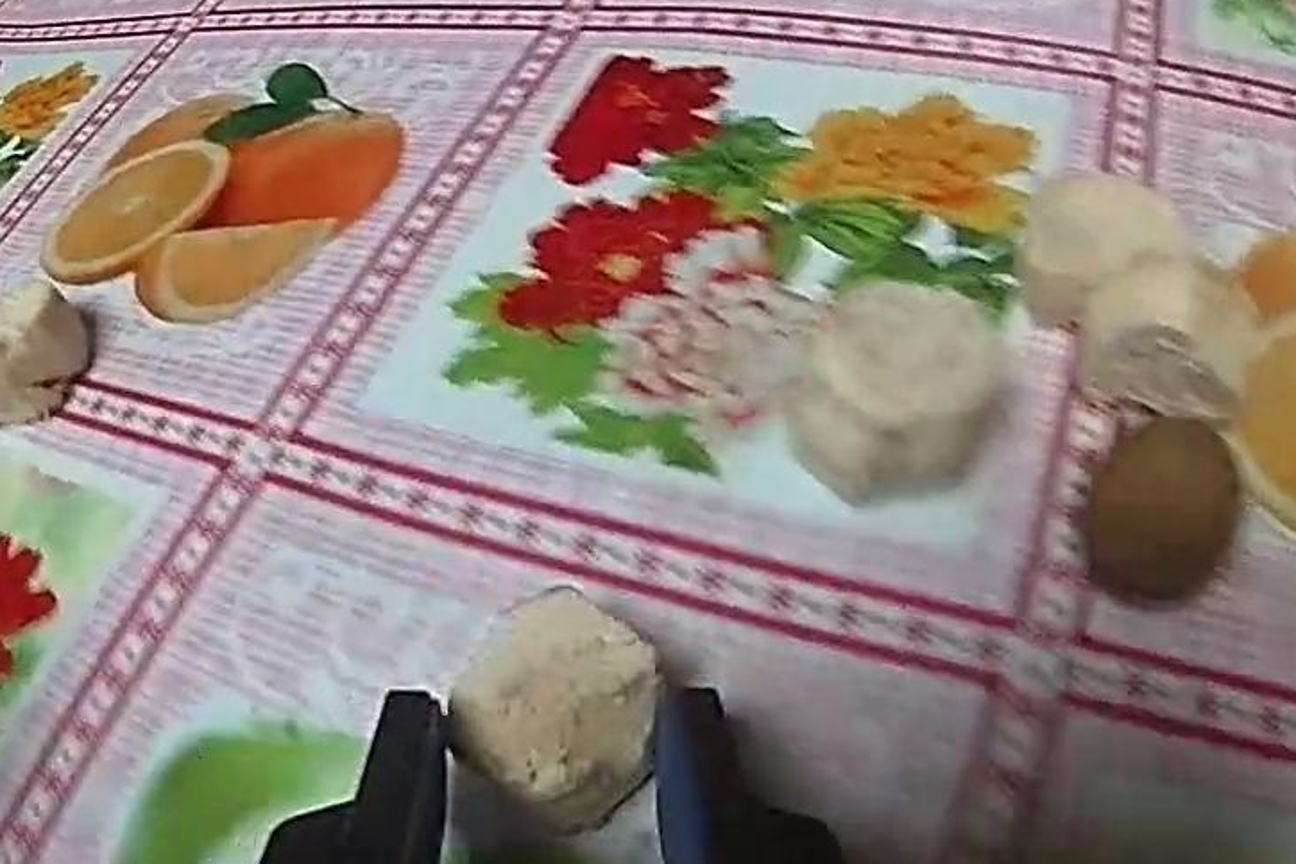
Prompt: After a quarter turn to the right, which edge would the beige fruit chunk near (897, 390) be closer to, the top or bottom?
Response: Bottom.

Prompt: Turn this picture through a half turn: is the beige fruit chunk then on the right or left of it?
Response: Left.

